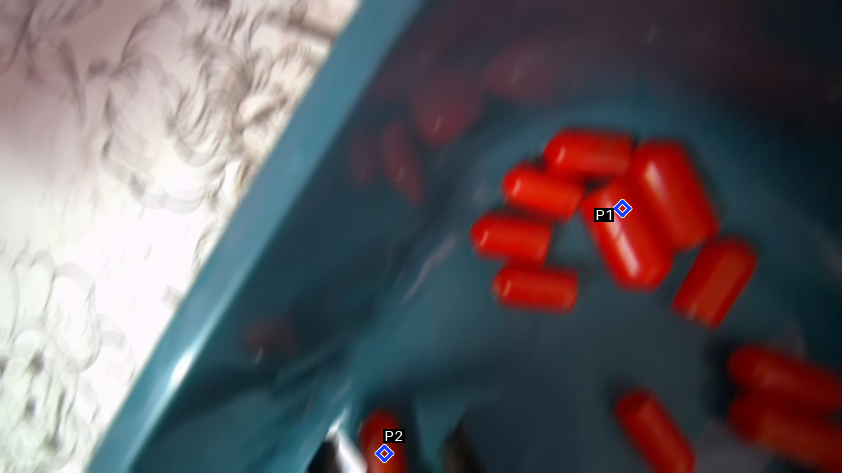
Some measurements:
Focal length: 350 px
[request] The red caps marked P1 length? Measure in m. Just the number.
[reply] 0.024
